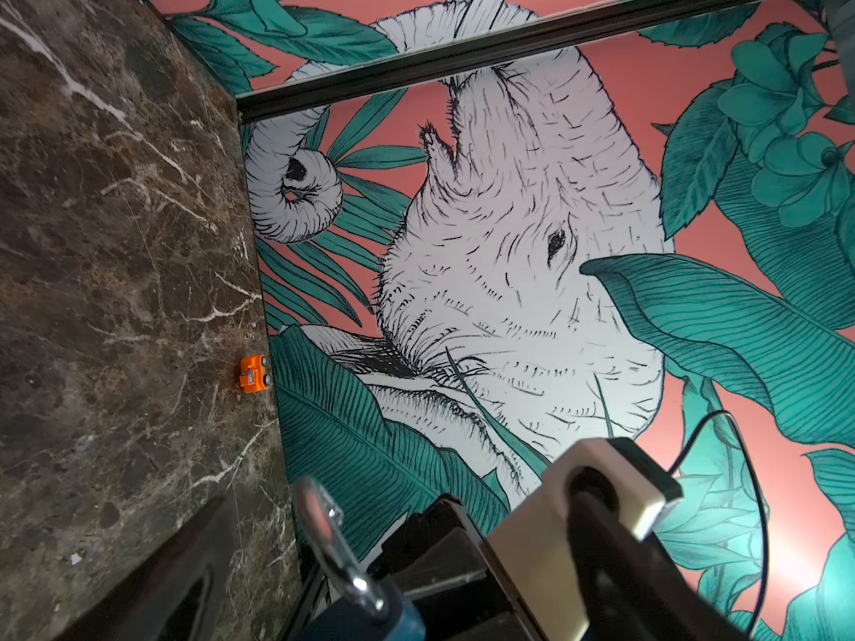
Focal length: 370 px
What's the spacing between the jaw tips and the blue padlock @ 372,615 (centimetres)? 2.4 cm
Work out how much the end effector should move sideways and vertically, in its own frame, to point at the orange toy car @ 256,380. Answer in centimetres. Left by 17.2 cm, down by 20.0 cm
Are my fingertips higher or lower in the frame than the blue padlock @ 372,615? Higher
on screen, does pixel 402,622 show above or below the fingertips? Below
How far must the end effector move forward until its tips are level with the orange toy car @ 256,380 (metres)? 0.316 m
